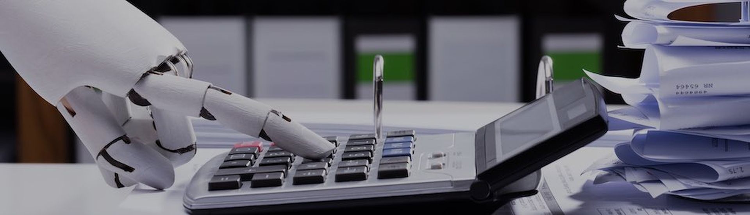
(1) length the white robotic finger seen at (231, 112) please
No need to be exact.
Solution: 10 cm
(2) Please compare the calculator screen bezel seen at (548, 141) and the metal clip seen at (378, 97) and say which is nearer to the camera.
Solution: the calculator screen bezel
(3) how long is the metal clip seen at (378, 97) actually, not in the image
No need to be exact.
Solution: 5 cm
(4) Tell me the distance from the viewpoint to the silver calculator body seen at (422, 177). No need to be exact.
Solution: 63 cm
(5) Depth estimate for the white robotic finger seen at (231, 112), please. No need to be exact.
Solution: 68 cm
